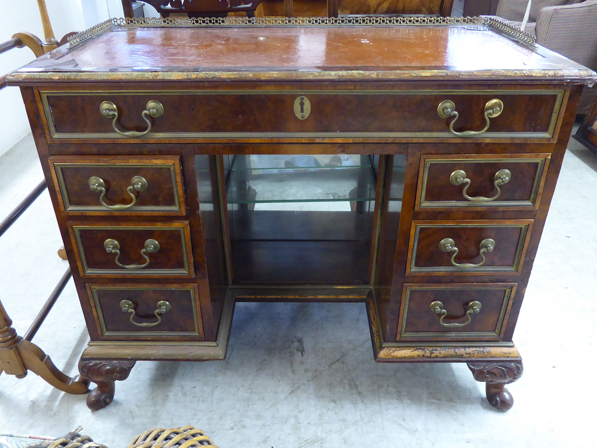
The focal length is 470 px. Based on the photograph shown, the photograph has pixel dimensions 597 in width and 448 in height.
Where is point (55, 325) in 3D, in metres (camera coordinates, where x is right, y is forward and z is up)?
(-0.84, 1.65, -0.35)

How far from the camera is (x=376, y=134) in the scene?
102 cm

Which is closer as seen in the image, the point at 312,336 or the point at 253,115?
the point at 253,115

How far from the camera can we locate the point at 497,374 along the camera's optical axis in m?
1.30

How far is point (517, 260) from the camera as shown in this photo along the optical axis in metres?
1.18

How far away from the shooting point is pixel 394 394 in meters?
1.41

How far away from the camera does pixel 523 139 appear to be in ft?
3.36

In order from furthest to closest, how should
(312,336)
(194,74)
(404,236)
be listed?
1. (312,336)
2. (404,236)
3. (194,74)

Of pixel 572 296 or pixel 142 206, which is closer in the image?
pixel 142 206

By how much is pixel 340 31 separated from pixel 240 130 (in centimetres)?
52

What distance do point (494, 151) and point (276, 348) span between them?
36.6 inches

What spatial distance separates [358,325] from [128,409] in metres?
0.78

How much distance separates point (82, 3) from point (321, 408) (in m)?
3.32

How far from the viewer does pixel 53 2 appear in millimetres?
3248

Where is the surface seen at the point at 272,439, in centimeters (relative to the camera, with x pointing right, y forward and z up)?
(-7, 128, -58)

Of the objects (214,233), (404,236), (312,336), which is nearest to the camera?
(404,236)

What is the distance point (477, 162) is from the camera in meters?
1.06

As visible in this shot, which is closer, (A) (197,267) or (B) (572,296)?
(A) (197,267)

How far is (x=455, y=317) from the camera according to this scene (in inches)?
49.9

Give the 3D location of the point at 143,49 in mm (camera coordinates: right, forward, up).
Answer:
(-372, 1140, 419)

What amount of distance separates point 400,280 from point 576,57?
2.60 metres

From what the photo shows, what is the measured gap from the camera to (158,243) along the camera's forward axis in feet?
3.80

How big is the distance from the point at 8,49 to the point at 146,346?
0.88 metres
